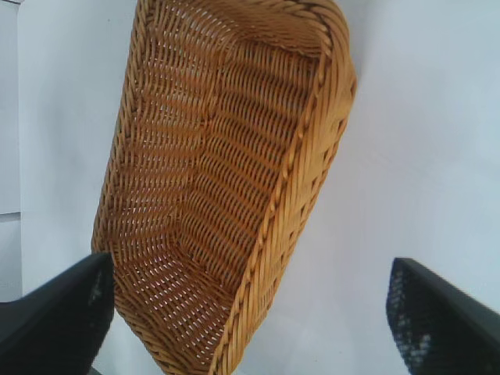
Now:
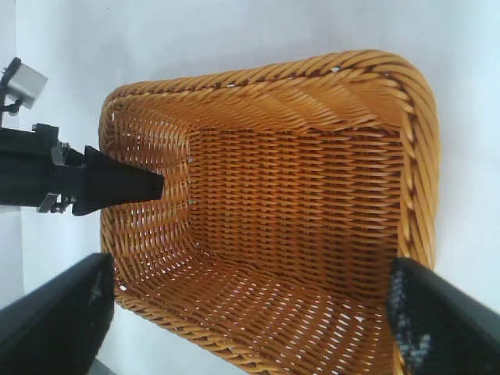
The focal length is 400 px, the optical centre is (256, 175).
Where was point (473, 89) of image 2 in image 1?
[467, 99]
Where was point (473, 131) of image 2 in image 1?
[468, 141]
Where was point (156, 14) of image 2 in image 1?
hidden
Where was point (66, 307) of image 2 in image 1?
on the gripper
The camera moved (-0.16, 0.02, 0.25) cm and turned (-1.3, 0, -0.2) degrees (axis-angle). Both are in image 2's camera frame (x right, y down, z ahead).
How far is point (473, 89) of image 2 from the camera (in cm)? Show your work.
Same point in image 1: (467, 99)
Lens distortion: small
With the camera's turn undone = (467, 99) rotated by (1.3, 0, 0.2) degrees = (468, 90)
Shift in x = 468 - 473 = -5 px, too small to triangulate
Estimated depth ≈ 24.3 cm
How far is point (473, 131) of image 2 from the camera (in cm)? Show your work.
Same point in image 1: (468, 141)
Lens distortion: small
With the camera's turn undone = (468, 141) rotated by (1.3, 0, 0.2) degrees = (469, 133)
Shift in x = 469 - 473 = -4 px, too small to triangulate
Estimated depth ≈ 24.4 cm
